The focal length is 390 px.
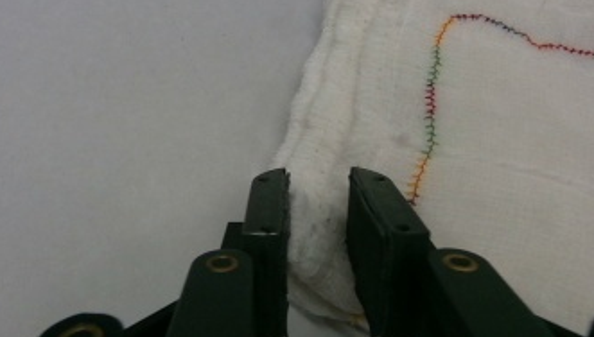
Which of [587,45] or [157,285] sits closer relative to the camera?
[157,285]

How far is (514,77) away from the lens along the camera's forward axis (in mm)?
118

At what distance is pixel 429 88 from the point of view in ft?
0.365

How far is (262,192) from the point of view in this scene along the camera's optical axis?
82 mm

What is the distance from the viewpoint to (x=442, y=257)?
68 millimetres

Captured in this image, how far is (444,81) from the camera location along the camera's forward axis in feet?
0.373

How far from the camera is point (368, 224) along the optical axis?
7.6cm

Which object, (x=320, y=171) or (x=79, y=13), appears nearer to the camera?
(x=320, y=171)

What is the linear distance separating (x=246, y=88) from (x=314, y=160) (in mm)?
54

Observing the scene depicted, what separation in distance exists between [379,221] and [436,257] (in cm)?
1.1

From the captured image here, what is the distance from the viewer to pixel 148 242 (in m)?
0.110

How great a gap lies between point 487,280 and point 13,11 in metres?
0.180

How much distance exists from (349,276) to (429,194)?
28 millimetres

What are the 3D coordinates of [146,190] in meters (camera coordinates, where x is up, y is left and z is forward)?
(-0.007, 0.046, 0.117)

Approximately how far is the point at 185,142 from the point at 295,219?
55mm

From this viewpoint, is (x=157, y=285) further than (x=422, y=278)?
Yes

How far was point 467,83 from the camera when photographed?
114 mm

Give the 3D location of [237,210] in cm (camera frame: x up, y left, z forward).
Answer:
(-1.3, 1.8, 11.7)

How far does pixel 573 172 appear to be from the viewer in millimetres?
100

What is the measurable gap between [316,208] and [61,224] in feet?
0.246

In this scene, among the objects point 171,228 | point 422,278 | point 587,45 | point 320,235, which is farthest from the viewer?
point 587,45

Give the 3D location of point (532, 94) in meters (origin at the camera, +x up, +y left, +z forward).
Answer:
(0.021, -0.068, 0.115)

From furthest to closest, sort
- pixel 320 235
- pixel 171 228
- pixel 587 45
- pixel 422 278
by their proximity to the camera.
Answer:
pixel 587 45 → pixel 171 228 → pixel 320 235 → pixel 422 278
